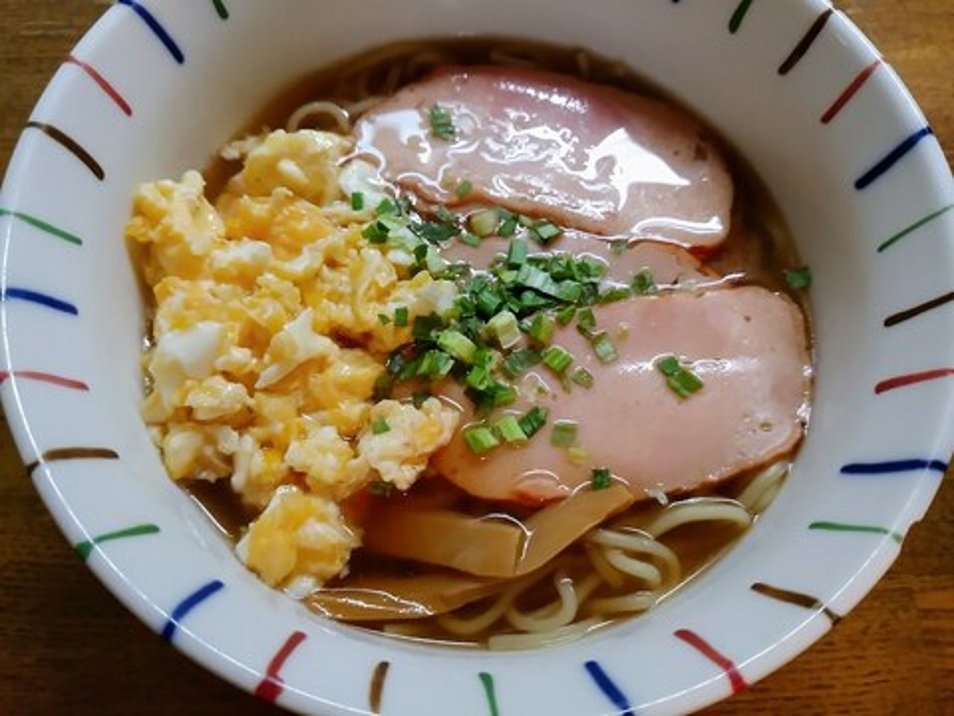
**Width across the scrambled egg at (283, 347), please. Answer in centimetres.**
6.3 centimetres wide.

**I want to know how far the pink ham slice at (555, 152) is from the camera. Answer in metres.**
About 0.368 metres from the camera.

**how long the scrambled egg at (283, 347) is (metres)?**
It's about 0.090 metres long.

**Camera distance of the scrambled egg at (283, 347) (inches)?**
It's roughly 12.6 inches from the lens.

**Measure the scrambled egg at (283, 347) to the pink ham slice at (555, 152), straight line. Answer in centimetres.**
8.7 centimetres

